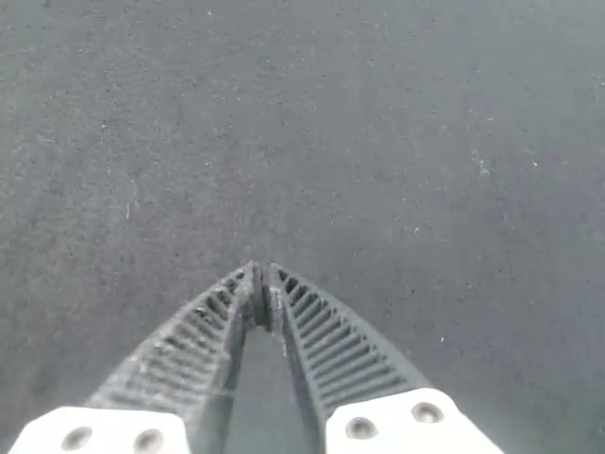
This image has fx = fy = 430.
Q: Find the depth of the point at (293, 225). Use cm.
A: about 18.8 cm
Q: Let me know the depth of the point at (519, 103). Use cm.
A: about 22.1 cm
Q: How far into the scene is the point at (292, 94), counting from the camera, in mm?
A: about 210 mm
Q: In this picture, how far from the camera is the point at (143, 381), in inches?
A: about 3.3 in
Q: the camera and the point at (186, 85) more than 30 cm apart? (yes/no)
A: no
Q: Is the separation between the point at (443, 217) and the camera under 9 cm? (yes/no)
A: no
